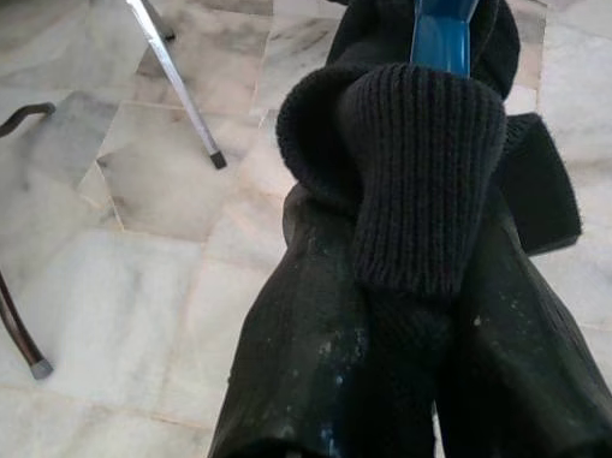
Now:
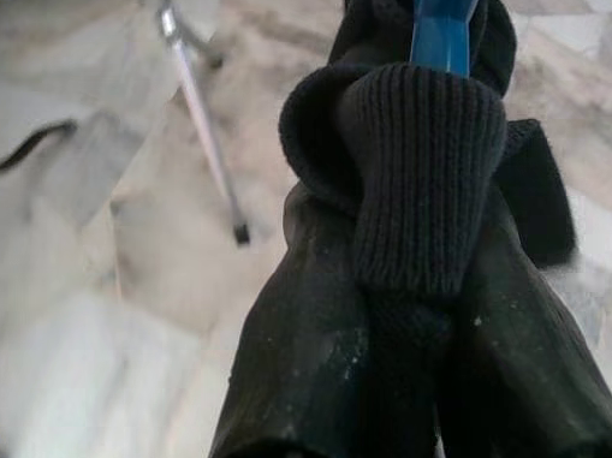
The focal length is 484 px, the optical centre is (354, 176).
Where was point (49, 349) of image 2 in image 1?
[69, 280]
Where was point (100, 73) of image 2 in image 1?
[67, 64]
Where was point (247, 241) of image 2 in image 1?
[224, 165]
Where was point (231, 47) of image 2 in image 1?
[180, 23]
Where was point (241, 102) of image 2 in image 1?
[197, 63]
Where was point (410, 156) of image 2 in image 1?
on the gripper
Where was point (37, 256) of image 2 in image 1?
[42, 214]
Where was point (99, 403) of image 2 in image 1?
[121, 309]
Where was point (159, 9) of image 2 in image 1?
out of view
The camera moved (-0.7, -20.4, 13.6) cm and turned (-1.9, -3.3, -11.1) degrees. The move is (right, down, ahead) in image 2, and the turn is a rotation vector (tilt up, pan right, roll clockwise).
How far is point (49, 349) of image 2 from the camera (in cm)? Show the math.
Match in image 1: (69, 280)
Lens distortion: small
With the camera's turn undone = (69, 280) rotated by (1.9, 3.3, 11.1) degrees = (94, 208)
Disparity in y = 208 - 349 = -141 px
Pixels from centre = 208 - 176 = 32 px
Depth = (focal length · move down - pixels from centre · move ahead) / disparity = (484 · (-20.4) - 32 · 13.6) / (-141) = (-9873.6 - 435.2) / (-141) = -10308.8 / (-141) = 73.1 cm
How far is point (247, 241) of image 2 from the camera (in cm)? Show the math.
Match in image 1: (224, 165)
Lens distortion: small
With the camera's turn undone = (224, 165) rotated by (1.9, 3.3, 11.1) degrees = (259, 127)
Disparity in y = 127 - 241 = -114 px
Pixels from centre = 127 - 176 = -49 px
Depth = (focal length · move down - pixels from centre · move ahead) / disparity = (484 · (-20.4) - (-49) · 13.6) / (-114) = (-9873.6 - (-666.4)) / (-114) = -9207.2 / (-114) = 80.8 cm
